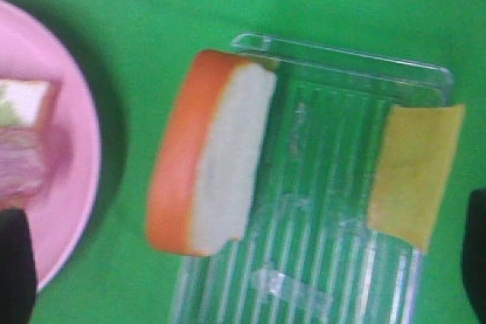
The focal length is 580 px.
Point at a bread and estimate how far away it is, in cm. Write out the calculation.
Pixel: (215, 151)
Endpoints: (188, 255), (229, 54)
Size in pixels = √((229 - 188)² + (255 - 54)²) = 205 px
True size ≈ 9.4 cm
Distance = focal length · true size / size in pixels = 580 · 9.4 / 205 = 26.6 cm
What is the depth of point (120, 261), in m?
0.379
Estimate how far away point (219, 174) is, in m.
0.276
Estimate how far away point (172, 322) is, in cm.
37.5
